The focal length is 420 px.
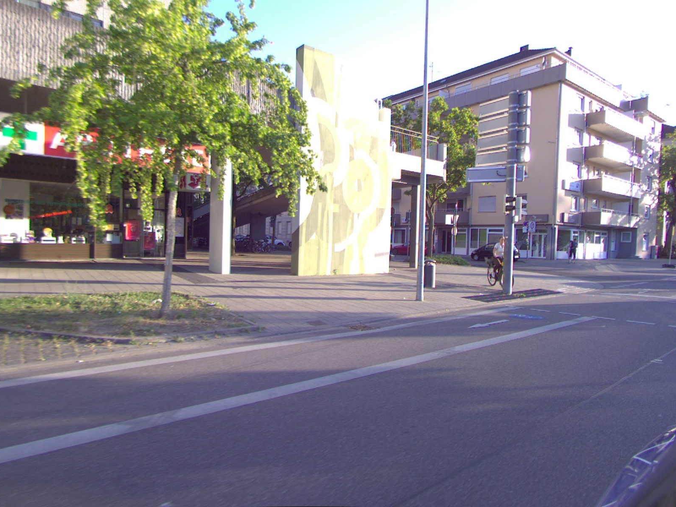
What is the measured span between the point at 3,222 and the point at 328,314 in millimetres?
14920

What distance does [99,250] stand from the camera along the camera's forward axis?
17.0m

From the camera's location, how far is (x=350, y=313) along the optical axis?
29.6 ft

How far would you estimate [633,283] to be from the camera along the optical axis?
1803 centimetres

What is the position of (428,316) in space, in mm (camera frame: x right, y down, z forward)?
(1923, 1297, 9195)

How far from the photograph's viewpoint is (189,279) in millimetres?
12376

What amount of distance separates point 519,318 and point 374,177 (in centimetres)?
988

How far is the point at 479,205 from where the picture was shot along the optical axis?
4045 centimetres

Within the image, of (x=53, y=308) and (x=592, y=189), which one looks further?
(x=592, y=189)

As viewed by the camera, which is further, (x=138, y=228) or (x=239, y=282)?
(x=138, y=228)

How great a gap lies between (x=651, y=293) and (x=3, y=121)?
17536mm

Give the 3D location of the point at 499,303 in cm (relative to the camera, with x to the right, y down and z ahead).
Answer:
(424, 127, 1144)

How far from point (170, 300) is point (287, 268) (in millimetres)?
8114

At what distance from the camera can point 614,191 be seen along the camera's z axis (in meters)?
40.0

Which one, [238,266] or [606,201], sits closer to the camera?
[238,266]

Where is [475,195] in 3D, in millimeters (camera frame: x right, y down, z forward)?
(12986, -5288, 40755)

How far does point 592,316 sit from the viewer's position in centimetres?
952

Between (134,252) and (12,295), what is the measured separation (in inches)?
526

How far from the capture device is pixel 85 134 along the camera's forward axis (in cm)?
627

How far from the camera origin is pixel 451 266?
22.5 metres

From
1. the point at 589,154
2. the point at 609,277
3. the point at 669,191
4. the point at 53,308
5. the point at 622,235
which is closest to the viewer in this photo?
the point at 53,308

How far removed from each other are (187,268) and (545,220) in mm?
30809

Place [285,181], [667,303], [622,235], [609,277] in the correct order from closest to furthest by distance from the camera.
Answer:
[285,181]
[667,303]
[609,277]
[622,235]
